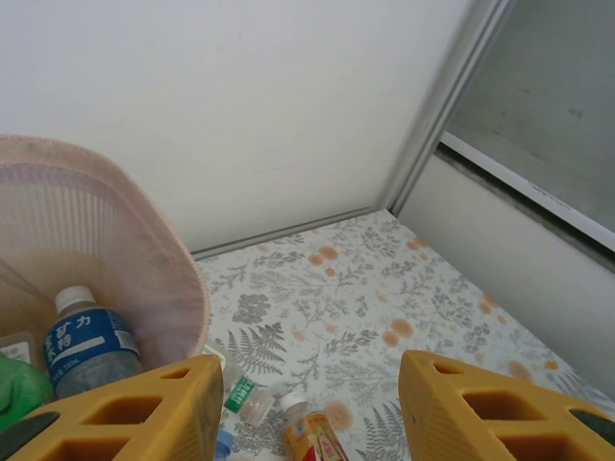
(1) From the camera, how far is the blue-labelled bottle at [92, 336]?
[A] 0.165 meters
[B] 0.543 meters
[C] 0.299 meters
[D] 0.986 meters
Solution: [C] 0.299 meters
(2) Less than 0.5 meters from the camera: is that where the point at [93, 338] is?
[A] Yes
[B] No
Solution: [A] Yes
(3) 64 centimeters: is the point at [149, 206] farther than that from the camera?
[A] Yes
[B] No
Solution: [B] No
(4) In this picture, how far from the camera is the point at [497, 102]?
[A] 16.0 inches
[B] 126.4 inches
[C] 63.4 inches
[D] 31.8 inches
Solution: [D] 31.8 inches
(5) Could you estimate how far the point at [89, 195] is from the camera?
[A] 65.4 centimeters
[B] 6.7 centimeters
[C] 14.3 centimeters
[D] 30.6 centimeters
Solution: [D] 30.6 centimeters
